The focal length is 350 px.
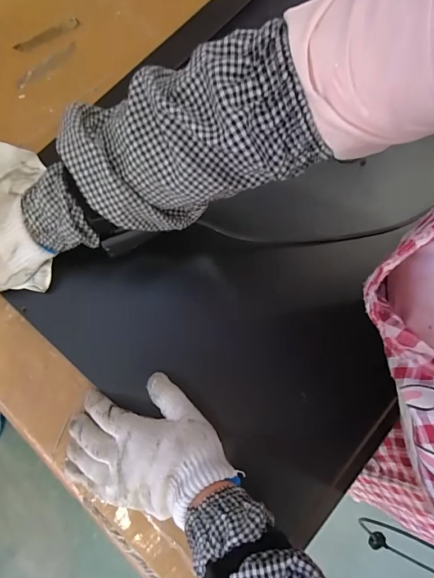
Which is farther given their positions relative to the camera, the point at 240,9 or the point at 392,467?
the point at 240,9

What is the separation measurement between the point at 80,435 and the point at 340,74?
0.351 m

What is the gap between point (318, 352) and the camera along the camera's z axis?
1.648 ft

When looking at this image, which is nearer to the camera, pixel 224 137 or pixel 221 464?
pixel 224 137

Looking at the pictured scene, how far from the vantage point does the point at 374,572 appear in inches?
46.74

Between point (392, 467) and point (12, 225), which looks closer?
point (12, 225)

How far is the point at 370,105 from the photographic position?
0.677ft

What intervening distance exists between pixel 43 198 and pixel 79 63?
291 mm

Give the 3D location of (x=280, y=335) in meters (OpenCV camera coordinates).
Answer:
(0.081, 0.066, 0.508)

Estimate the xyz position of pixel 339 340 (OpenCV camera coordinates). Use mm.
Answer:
(158, 71, 504)

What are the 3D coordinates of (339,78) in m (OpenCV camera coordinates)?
(0.062, -0.111, 0.201)

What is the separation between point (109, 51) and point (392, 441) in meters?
0.617

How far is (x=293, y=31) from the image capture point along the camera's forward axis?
20.7 cm

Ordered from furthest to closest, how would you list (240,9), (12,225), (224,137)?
(240,9)
(12,225)
(224,137)

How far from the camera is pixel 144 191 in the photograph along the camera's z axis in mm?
279

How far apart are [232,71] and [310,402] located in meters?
0.400

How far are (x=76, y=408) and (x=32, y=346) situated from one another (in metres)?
0.083

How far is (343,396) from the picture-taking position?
48.0cm

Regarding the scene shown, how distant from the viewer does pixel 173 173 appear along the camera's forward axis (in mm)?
265

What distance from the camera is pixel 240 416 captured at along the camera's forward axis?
0.470m

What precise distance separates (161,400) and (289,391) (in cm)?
21.3

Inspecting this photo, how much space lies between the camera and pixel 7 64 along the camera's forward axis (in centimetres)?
44.8

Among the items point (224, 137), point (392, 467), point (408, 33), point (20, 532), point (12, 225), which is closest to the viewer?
point (408, 33)
